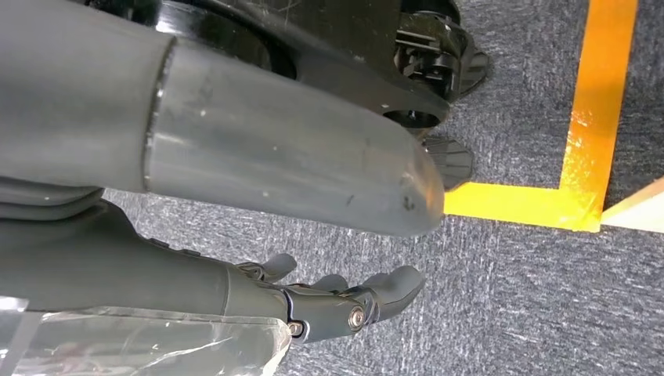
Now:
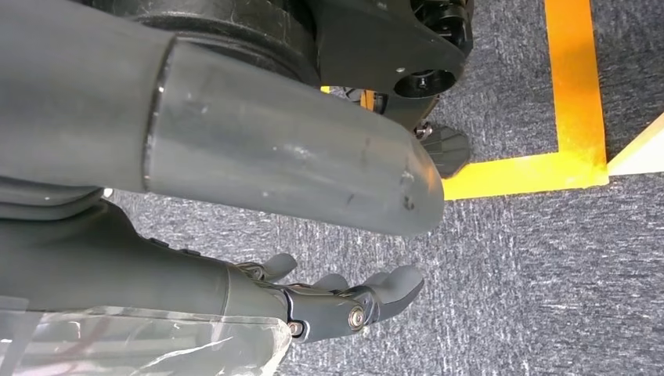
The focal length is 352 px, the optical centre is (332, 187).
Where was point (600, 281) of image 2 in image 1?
[565, 323]
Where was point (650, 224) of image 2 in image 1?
[628, 280]
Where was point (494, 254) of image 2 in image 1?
[472, 275]
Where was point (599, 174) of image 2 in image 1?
[592, 220]
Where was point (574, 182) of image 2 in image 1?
[566, 222]
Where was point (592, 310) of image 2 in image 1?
[550, 347]
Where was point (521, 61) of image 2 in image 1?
[545, 89]
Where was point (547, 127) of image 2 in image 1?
[554, 162]
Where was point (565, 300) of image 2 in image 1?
[528, 332]
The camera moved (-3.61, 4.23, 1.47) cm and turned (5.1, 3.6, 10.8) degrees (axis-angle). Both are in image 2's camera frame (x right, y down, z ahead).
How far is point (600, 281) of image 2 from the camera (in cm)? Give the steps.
In image 1: (565, 323)
Lens distortion: small
Corrected for the turn = (565, 323) rotated by (-5.1, -3.6, -10.8) degrees = (565, 309)
Shift in x = 565 - 600 = -35 px
Pixels from centre = 565 - 332 = 233 px
Depth = (focal length * move right - pixels from centre * move ahead) / shift = (352 * (-3.61) - 233 * 1.47) / (-35) = (-1270.72 - 342.51) / (-35) = -1613.23 / (-35) = 46.1 cm
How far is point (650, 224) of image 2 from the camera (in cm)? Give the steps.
In image 1: (628, 280)
Lens distortion: small
Corrected for the turn = (628, 280) rotated by (-5.1, -3.6, -10.8) degrees = (612, 254)
Shift in x = 612 - 650 = -38 px
Pixels from centre = 612 - 332 = 280 px
Depth = (focal length * move right - pixels from centre * move ahead) / shift = (352 * (-3.61) - 280 * 1.47) / (-38) = (-1270.72 - 411.6) / (-38) = -1682.32 / (-38) = 44.3 cm
